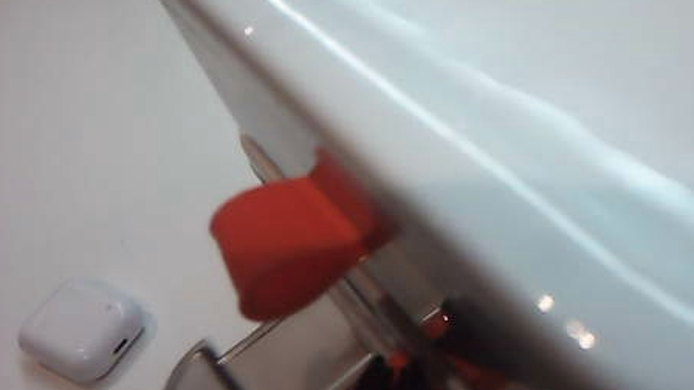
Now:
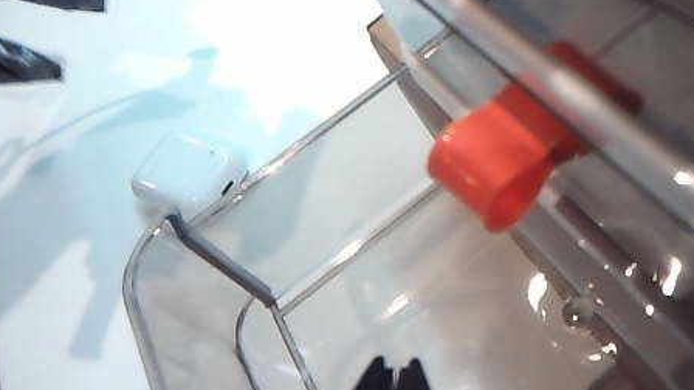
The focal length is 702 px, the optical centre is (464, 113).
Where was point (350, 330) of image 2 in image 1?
out of view
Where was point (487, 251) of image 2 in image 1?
out of view
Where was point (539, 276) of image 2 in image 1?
out of view
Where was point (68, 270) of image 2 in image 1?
out of view
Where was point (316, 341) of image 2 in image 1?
out of view
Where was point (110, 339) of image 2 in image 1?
out of view
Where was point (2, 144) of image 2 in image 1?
out of view
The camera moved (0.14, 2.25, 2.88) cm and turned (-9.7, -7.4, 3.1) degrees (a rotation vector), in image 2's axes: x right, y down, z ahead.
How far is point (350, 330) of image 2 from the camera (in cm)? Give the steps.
Match in image 1: out of view, so can't triangulate
Estimated depth ≈ 29.1 cm
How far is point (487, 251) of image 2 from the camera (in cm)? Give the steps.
Match in image 1: out of view, so can't triangulate
Estimated depth ≈ 29.1 cm
